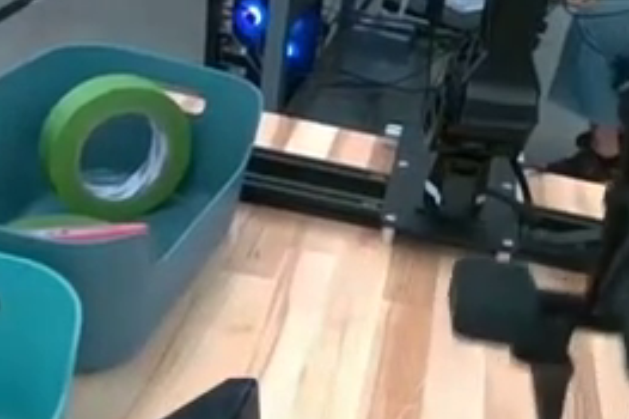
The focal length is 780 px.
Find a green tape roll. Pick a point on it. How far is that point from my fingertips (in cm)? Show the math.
Where the fingertips would meet: at (452, 411), depth ~ 11.0 cm
Green tape roll: at (113, 199), depth ~ 63.2 cm
Ahead = object depth - fingertip depth = 63.2 - 11.0 = 52.2 cm
Right of the fingertips ~ -22.8 cm
Down from the fingertips ~ -8.1 cm
Total distance = sqrt(ahead**2 + right**2 + down**2) = sqrt(52.2**2 + (-22.8)**2 + (-8.1)**2) = 57.5 cm
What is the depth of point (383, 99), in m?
2.47
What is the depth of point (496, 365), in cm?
58.8
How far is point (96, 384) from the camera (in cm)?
50.7
